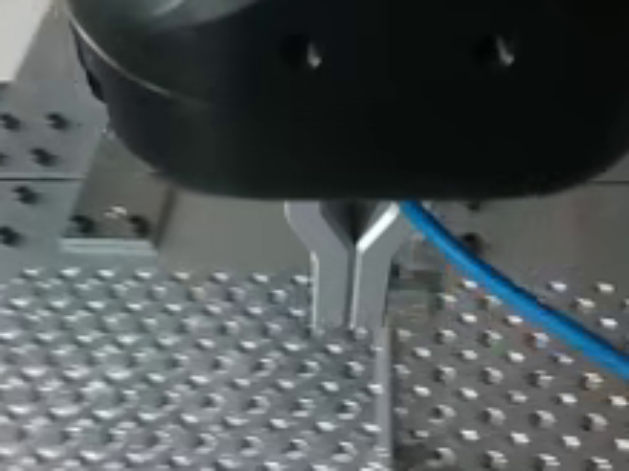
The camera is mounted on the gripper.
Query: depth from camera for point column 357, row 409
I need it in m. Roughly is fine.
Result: Looks like 0.37 m.
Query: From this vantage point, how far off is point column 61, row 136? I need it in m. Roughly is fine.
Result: 0.51 m.
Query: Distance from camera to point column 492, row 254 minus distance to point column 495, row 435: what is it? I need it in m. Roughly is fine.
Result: By about 0.06 m.
